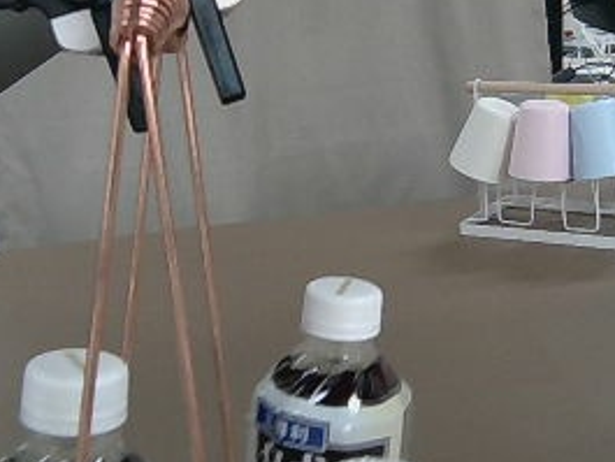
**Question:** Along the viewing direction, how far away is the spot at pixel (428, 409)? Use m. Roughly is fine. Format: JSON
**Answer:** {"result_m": 0.85}

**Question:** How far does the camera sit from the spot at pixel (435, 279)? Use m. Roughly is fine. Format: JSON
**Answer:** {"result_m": 1.15}

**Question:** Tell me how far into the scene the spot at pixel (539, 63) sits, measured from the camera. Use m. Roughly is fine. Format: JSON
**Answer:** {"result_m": 2.01}

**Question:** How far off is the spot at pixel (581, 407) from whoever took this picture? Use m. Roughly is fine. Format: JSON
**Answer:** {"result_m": 0.83}

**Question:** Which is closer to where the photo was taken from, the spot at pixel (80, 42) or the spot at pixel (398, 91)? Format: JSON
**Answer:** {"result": "spot at pixel (80, 42)"}

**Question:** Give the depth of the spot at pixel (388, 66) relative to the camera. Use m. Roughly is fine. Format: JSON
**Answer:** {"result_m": 2.01}

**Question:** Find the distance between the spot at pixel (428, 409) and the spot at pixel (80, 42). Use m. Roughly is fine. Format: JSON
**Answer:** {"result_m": 0.59}

